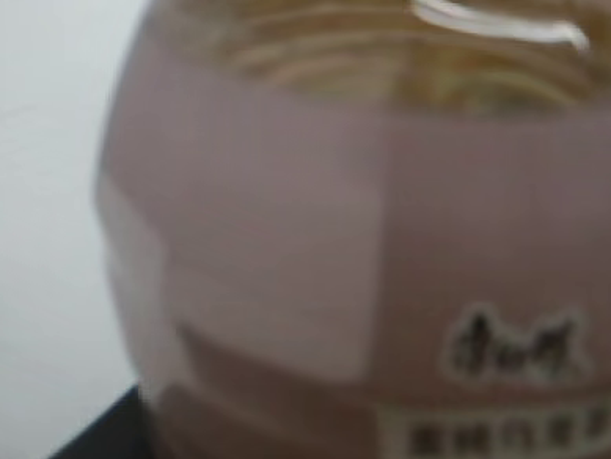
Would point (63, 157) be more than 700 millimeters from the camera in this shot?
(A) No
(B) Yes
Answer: (A)
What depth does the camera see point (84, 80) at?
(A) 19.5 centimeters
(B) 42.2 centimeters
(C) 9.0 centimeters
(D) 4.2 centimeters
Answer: (B)
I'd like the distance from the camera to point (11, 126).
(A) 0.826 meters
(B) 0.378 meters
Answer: (B)
